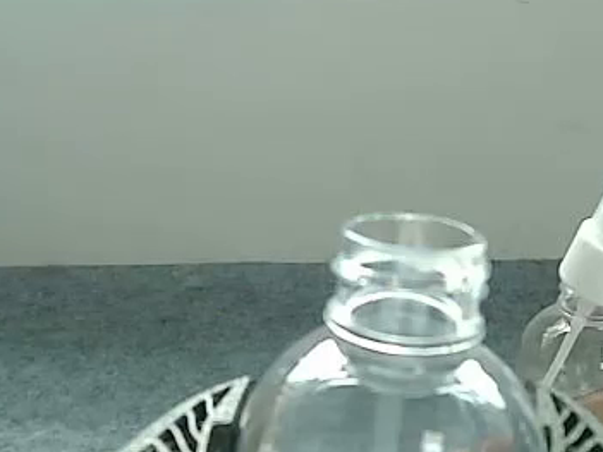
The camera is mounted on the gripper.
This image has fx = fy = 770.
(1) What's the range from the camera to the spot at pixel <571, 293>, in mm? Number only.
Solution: 228
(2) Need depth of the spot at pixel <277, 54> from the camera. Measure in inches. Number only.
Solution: 17.6
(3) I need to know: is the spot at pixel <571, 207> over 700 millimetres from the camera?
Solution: nope
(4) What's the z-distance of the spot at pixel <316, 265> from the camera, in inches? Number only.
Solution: 19.4
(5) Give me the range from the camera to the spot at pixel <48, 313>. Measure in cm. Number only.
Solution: 45.8
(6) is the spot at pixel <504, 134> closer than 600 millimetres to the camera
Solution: yep
